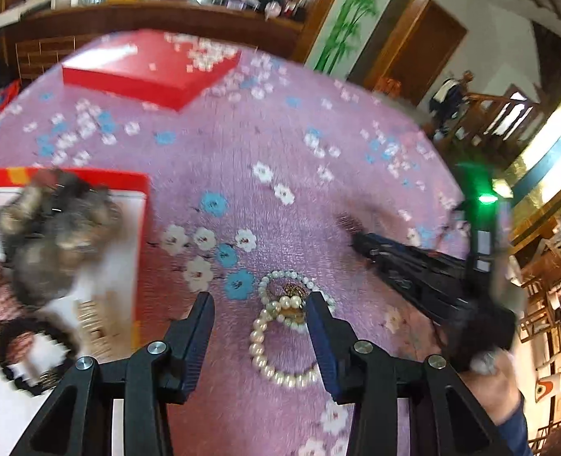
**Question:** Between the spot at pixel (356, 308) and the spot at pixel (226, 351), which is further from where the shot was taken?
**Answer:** the spot at pixel (356, 308)

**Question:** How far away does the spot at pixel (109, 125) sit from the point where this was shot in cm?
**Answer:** ~22.9 centimetres

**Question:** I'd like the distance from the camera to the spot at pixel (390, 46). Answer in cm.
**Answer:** ~58.8 centimetres

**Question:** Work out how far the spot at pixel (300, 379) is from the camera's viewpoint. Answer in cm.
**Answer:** ~16.1 centimetres

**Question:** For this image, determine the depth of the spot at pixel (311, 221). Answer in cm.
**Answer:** ~25.4 centimetres

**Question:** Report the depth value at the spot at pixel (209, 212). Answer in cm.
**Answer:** ~21.6 centimetres

